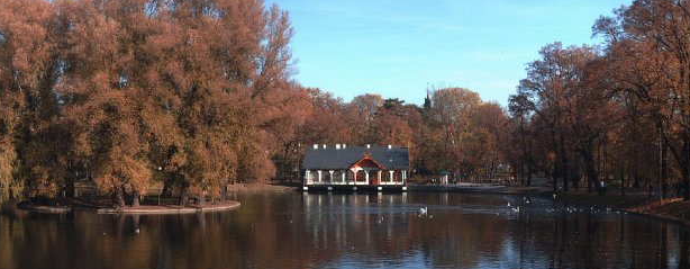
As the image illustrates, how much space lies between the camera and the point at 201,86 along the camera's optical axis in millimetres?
55378

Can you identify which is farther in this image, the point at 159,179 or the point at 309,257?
the point at 159,179

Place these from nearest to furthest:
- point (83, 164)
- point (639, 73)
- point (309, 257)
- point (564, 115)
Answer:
point (309, 257)
point (639, 73)
point (83, 164)
point (564, 115)

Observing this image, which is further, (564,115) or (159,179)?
(564,115)

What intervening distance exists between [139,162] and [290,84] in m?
17.4

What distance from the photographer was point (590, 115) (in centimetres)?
5930

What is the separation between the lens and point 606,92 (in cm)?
5538

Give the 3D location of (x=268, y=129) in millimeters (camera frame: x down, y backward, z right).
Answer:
(-404, -64478, -6886)

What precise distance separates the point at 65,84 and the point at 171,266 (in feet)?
97.9

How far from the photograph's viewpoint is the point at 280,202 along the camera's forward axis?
2997 inches

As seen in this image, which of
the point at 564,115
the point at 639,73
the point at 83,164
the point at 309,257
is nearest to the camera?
the point at 309,257

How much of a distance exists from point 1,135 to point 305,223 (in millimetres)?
26746

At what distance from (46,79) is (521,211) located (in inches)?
1580

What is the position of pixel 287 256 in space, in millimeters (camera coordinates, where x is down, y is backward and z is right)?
(5185, -30822, -2471)

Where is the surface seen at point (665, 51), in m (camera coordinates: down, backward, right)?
(-5.98, -51.34, 23.07)

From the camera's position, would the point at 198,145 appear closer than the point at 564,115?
Yes

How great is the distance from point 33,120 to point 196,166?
14279mm

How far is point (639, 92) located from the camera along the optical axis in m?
53.5

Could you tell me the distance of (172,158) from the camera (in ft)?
177

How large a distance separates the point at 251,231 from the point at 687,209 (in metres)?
29.3

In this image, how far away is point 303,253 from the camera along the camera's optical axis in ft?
104

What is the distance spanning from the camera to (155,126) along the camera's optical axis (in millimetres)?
51881

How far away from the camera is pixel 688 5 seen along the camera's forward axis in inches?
1919
